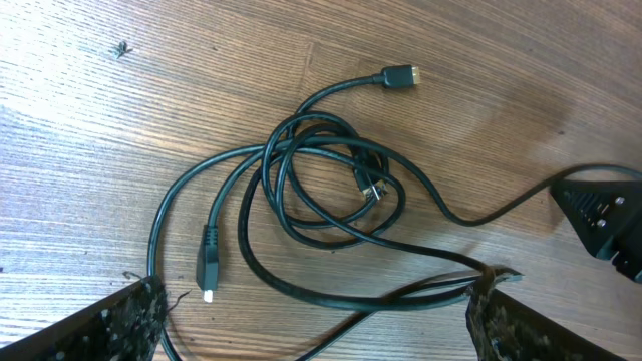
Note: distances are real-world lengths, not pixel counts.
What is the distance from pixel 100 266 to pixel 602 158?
1.491ft

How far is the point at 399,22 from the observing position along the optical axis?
242mm

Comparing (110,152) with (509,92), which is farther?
(509,92)

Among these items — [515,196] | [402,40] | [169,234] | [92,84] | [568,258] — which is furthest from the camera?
[568,258]

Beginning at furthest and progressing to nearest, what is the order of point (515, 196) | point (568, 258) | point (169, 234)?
point (568, 258) > point (515, 196) > point (169, 234)

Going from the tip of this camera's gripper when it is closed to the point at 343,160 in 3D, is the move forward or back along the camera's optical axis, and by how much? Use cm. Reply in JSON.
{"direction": "forward", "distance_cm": 14.0}

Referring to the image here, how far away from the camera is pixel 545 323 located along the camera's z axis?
6.8cm

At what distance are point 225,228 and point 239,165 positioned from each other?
0.153ft

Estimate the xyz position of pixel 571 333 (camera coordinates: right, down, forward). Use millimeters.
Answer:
(51, 31, 65)

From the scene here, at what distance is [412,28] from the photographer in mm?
246

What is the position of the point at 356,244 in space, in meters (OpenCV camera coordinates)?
(0.028, 0.050, 0.261)

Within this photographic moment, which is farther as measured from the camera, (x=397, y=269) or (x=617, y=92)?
(x=617, y=92)

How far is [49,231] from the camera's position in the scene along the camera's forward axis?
0.201m

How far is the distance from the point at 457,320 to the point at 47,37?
1.248ft

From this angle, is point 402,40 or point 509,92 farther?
point 509,92

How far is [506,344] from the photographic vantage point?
0.254 ft

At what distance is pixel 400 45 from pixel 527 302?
288 mm

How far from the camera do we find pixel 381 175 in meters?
0.247

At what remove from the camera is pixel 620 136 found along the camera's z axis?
33.0 centimetres

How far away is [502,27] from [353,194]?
0.612 ft

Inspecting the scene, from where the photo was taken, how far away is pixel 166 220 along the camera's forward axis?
220mm

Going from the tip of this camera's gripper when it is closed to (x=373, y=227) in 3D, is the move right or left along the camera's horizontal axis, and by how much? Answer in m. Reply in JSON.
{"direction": "right", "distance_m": 0.043}

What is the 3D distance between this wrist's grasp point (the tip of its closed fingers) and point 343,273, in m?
0.176

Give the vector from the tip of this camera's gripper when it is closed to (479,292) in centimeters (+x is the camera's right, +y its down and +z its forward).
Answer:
(4.5, -0.3, -0.5)

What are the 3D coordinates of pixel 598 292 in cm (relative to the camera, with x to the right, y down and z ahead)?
(31.2, 12.5, 36.3)

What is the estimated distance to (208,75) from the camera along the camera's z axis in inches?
8.33

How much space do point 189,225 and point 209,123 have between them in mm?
71
